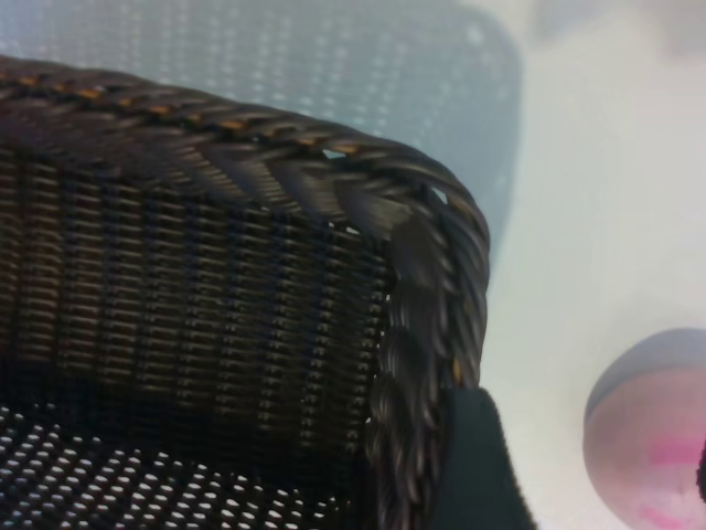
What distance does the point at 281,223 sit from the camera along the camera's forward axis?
21.6cm

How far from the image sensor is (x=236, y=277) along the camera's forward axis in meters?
0.22

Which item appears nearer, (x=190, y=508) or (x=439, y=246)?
(x=439, y=246)

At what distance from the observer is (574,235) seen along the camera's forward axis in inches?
7.93

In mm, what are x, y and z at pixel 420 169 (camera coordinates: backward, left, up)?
(-146, -17, 22)

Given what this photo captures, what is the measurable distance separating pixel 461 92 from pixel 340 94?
1.73 inches

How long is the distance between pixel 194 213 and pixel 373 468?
117mm

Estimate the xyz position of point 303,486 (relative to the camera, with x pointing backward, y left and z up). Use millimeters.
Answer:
(-227, 21, -93)

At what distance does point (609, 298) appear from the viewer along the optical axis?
0.20 m

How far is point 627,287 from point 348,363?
10.5cm

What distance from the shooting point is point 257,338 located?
8.81 inches

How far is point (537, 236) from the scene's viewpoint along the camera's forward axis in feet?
0.67

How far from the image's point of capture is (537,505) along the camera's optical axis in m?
0.23

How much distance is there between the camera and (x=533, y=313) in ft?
0.69

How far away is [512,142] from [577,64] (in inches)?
1.28

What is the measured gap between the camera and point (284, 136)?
149 mm

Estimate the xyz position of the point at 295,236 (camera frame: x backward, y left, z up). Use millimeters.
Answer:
(-216, 24, 6)

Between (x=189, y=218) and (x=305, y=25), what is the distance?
8.5 cm
